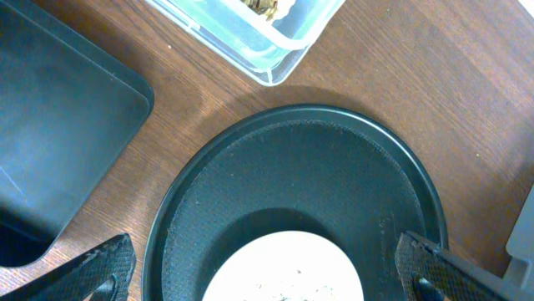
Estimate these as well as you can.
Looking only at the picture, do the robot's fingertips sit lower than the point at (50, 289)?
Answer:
No.
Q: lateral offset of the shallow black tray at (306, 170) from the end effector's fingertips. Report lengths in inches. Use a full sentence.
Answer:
For the fingers to line up with the shallow black tray at (306, 170), the hand should shift 1.8 inches right.
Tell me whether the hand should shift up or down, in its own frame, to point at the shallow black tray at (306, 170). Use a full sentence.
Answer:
To aim directly at the shallow black tray at (306, 170), the end effector must shift, in its own frame, down.
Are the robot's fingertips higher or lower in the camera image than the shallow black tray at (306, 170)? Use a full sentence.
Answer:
In the camera image, the robot's fingertips appear lower than the shallow black tray at (306, 170).
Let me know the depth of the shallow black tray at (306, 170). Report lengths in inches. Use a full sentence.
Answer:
The shallow black tray at (306, 170) has a depth from the camera of 12.6 inches.
